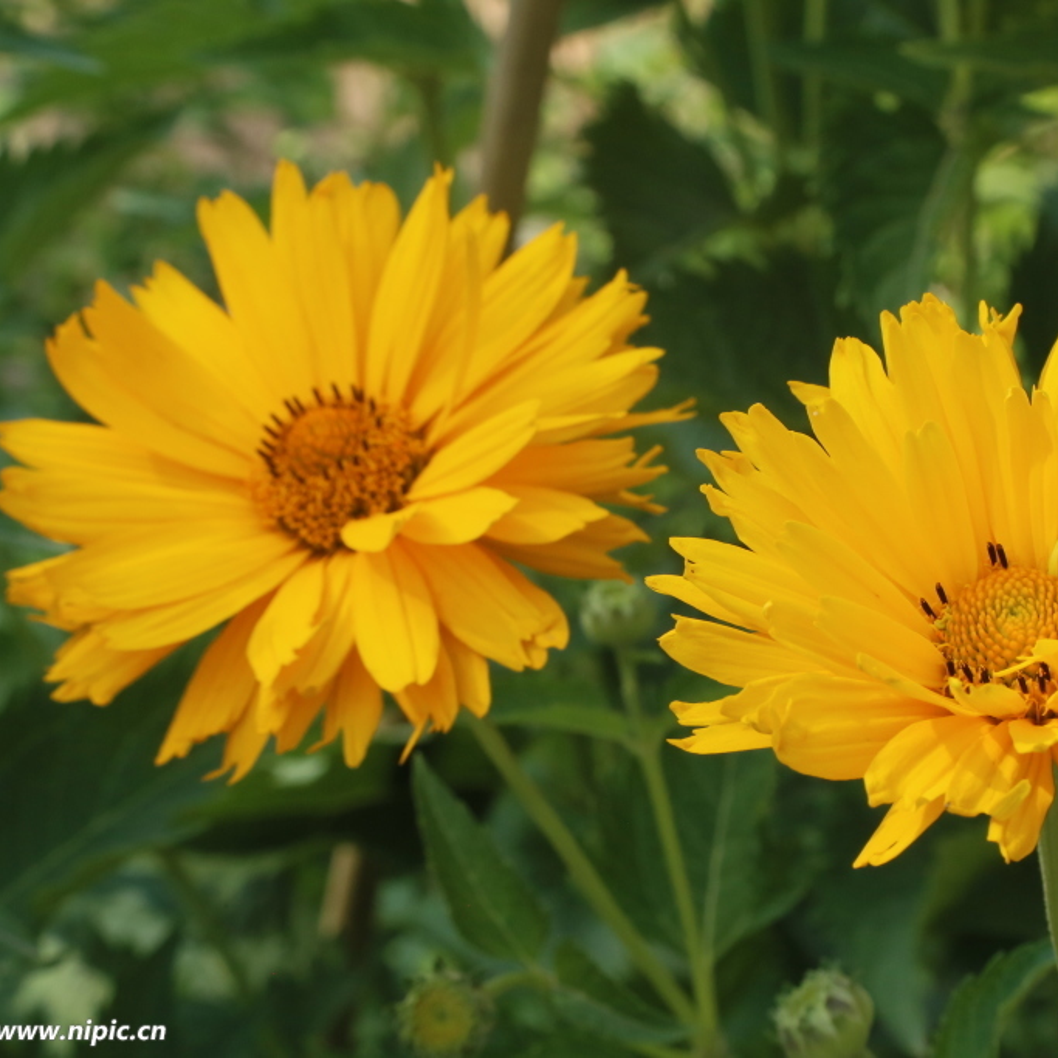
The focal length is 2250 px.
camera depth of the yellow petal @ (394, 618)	21.1 centimeters
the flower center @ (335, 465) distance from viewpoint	23.1 centimeters
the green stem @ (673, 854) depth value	23.0 centimeters
